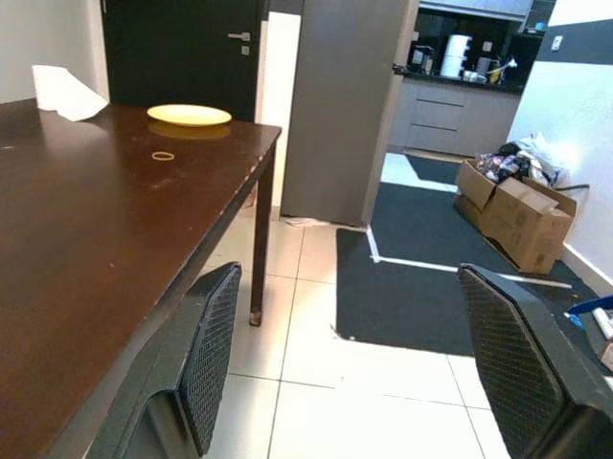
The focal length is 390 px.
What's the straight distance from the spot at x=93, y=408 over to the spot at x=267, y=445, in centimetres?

Around 78.0 centimetres.

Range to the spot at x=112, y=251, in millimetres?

Around 369 millimetres.

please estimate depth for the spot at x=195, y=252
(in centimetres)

Around 40.2 centimetres.

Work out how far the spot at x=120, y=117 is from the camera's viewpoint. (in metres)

Around 0.877 metres.

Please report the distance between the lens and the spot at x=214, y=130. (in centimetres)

Around 87.4 centimetres.

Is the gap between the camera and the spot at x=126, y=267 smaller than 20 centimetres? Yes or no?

No.

